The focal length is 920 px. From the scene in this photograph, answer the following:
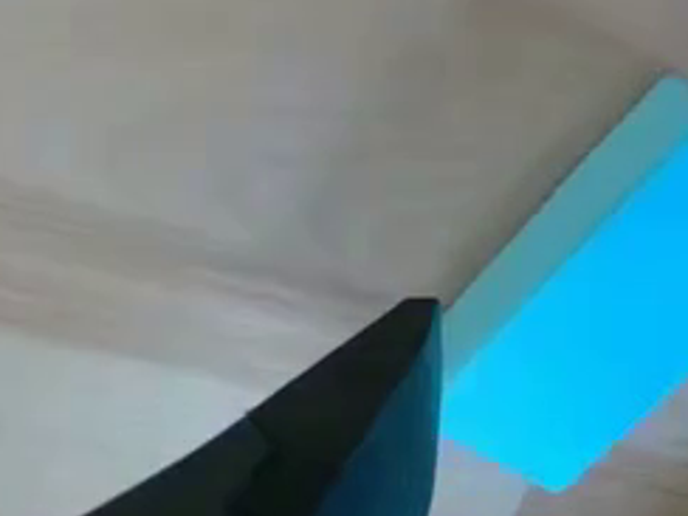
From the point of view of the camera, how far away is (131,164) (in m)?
0.13

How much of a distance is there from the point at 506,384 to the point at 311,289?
0.03 meters

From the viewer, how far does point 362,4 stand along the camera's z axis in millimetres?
114

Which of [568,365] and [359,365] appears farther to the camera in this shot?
[568,365]

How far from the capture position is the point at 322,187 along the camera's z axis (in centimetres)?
13.1

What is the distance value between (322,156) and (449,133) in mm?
18

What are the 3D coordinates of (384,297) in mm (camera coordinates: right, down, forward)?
(7, 6, 142)

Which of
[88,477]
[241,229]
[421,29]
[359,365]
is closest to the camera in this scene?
[359,365]

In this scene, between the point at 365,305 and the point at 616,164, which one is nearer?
the point at 616,164

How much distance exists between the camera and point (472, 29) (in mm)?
114

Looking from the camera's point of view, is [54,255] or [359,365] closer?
[359,365]

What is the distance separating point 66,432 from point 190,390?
0.02 meters

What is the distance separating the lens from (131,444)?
167 mm

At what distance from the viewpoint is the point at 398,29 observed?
0.12 m

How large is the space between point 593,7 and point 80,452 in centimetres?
11.5

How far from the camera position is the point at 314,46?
0.388 ft

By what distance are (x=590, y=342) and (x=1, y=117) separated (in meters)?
0.09

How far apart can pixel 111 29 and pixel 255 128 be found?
22 millimetres

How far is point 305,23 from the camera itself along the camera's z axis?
11.7 cm

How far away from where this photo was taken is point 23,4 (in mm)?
120

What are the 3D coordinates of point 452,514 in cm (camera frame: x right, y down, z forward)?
(2.1, 4.7, 17.3)

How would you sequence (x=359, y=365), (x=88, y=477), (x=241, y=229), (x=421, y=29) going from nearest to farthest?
(x=359, y=365), (x=421, y=29), (x=241, y=229), (x=88, y=477)

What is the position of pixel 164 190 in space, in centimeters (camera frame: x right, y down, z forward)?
(-2.4, -1.0, 13.4)
